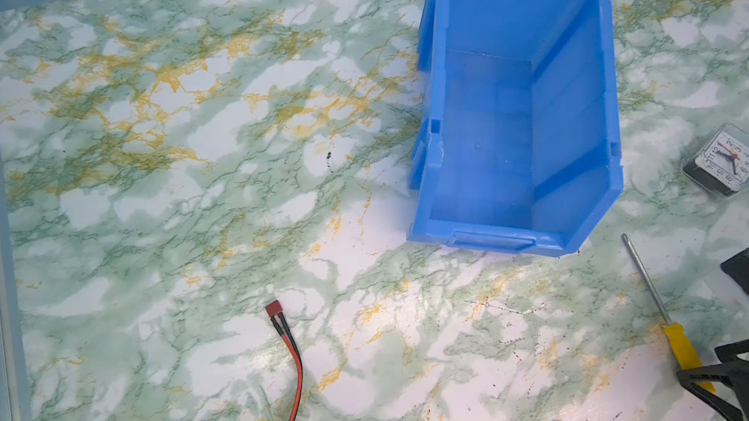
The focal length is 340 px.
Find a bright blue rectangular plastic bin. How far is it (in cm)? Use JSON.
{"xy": [515, 174], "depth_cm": 37.5}
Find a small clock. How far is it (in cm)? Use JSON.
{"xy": [730, 162], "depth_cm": 37.4}
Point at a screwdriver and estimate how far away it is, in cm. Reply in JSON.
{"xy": [683, 350], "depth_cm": 34.4}
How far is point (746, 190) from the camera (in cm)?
39.4
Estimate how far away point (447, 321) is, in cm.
34.4
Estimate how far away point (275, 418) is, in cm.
31.9
